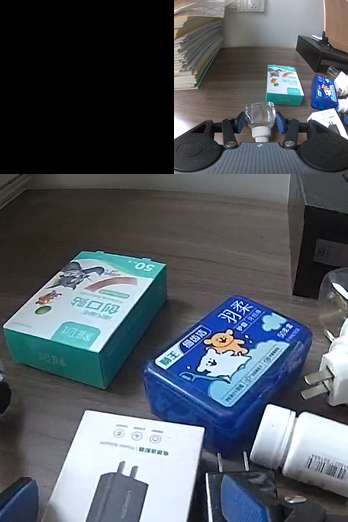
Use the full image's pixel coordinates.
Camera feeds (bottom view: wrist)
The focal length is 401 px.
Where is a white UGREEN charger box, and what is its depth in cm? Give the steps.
Location: (121, 493)
Edges: (54, 487), (187, 514)
Size in the image = √((187 − 54)² + (514 − 487)²) = 136 px
Actual size ≈ 5.6 cm
Depth = focal length × actual size ÷ size in the image = 401 × 5.6 ÷ 136 = 16.5 cm
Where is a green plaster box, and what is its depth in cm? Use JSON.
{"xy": [85, 316], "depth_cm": 23.4}
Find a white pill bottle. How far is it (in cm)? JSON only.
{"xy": [313, 450], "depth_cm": 16.2}
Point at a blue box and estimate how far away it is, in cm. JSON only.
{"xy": [228, 364], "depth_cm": 19.7}
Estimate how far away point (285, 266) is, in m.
0.318
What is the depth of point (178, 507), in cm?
15.3
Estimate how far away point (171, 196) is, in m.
0.441
